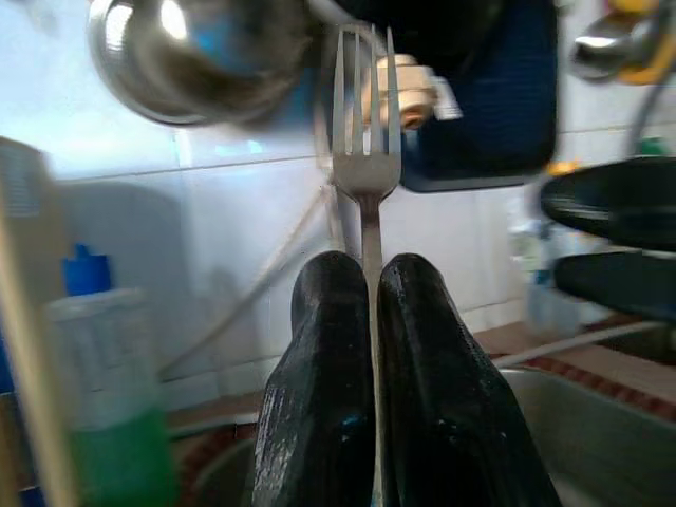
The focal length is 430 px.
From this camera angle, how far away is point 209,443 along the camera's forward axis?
1.345ft

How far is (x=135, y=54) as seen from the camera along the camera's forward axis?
393 millimetres

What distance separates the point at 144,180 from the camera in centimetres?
46.3

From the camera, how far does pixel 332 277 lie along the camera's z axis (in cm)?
9.0

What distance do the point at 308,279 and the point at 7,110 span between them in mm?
484

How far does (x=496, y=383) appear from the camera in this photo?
6.3 cm

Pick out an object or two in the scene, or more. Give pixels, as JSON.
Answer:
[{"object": "fork", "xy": [357, 127]}]

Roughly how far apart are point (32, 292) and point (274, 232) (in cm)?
26.3

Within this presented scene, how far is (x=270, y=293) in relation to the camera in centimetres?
50.8

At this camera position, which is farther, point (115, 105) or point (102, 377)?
point (115, 105)

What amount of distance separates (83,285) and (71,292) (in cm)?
1.0

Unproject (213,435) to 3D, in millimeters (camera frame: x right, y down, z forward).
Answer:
(-126, 179, 419)

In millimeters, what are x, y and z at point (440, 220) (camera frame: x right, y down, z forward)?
(138, -47, 584)

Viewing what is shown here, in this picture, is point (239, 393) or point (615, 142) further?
point (615, 142)

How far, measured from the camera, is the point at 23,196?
298mm

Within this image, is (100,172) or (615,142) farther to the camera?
(615,142)

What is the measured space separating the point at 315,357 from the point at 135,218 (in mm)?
457

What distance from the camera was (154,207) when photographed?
1.533 feet
